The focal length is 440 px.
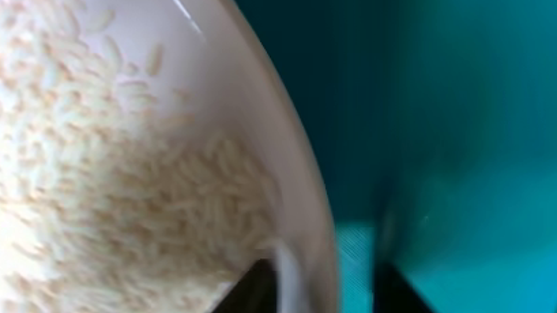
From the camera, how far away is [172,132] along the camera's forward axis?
3.26 inches

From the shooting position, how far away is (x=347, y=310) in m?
0.103

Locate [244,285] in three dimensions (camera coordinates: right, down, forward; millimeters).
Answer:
(-6, 23, 82)

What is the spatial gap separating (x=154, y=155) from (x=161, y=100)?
1.1 cm

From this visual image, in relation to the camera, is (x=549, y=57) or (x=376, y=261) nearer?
(x=549, y=57)

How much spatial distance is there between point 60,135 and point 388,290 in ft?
0.216

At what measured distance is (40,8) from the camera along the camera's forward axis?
0.251 feet

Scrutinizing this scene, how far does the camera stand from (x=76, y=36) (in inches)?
3.06

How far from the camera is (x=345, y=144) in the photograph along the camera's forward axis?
8.5 centimetres

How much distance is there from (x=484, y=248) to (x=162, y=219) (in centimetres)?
6.6

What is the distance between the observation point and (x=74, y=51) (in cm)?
7.9

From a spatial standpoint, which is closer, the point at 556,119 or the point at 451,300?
the point at 556,119

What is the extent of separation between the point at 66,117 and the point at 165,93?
0.019 m

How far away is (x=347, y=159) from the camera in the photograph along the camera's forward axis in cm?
8.7

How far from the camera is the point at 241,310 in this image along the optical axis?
7.2 centimetres

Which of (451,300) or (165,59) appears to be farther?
(451,300)

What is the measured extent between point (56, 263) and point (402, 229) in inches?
2.82

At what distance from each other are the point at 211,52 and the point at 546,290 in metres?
0.086

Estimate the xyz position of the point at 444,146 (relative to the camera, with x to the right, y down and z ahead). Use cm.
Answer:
(3.2, -0.2, 8.2)

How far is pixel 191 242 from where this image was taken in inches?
3.56

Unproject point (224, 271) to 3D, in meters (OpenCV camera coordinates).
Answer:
(-0.010, 0.023, 0.091)
